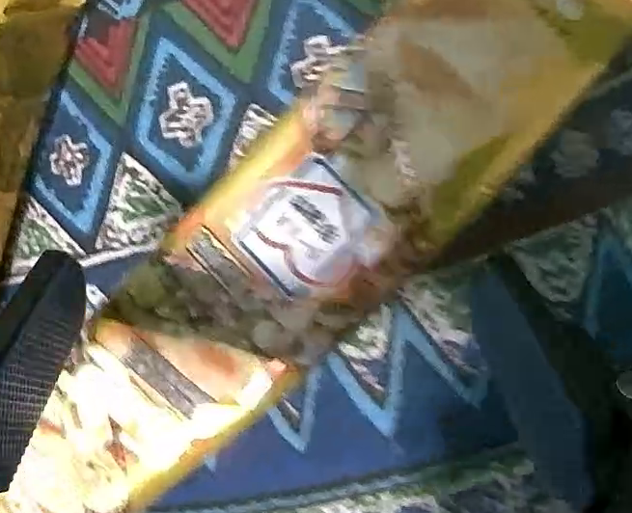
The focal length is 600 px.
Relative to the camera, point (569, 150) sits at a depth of 132 mm.
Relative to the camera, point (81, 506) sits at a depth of 128 mm.
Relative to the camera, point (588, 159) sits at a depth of 131 mm.
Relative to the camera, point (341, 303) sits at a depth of 117 mm.
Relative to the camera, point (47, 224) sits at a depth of 158 mm.
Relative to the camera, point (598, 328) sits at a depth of 135 mm.
